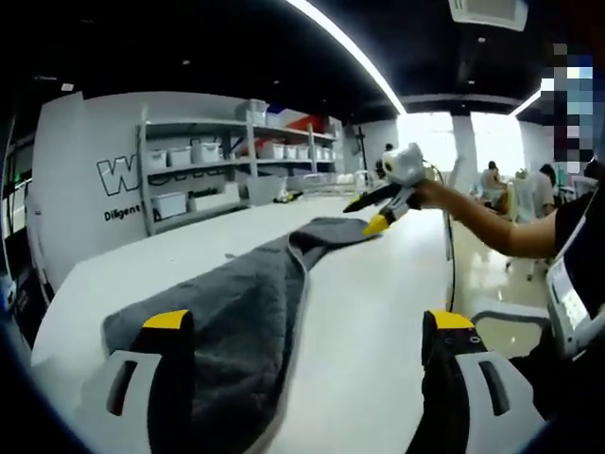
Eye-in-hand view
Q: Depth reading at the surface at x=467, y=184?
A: 4.22 metres
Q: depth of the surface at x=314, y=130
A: 4.76 metres
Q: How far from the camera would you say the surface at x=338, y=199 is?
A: 1.31 metres
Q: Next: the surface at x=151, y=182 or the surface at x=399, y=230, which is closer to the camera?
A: The surface at x=399, y=230
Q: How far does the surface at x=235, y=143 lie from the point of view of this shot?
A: 3.05 metres
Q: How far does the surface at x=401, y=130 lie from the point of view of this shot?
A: 4.98 metres
